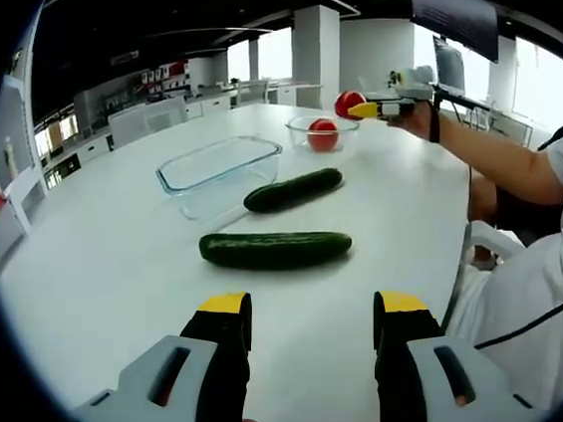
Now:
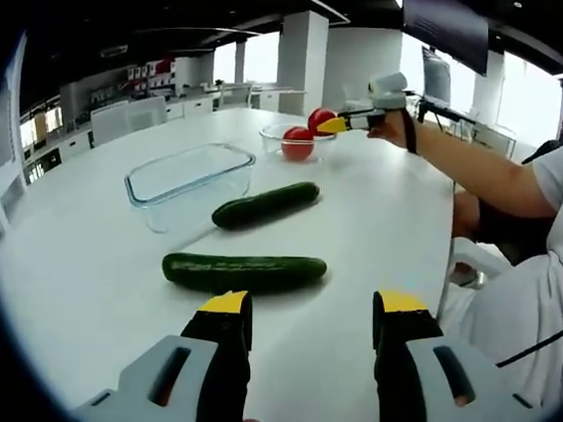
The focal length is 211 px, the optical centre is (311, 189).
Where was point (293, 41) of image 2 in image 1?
[305, 36]
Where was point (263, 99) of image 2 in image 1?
[281, 94]
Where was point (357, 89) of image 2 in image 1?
[373, 80]
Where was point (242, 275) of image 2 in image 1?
[275, 250]
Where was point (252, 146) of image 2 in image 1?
[278, 138]
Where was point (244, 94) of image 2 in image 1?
[261, 90]
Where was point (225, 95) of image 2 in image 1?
[242, 92]
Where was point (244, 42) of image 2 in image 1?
[256, 39]
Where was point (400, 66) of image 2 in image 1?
[413, 56]
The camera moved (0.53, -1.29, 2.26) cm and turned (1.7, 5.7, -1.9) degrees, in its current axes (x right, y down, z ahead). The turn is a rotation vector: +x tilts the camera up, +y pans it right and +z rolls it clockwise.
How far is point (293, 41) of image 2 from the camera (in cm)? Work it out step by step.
Match in image 1: (305, 36)
Lens distortion: too large to triangulate
Estimated depth ~ 341.1 cm
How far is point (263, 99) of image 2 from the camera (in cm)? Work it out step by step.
Match in image 1: (281, 94)
Lens distortion: too large to triangulate
Estimated depth ~ 277.0 cm
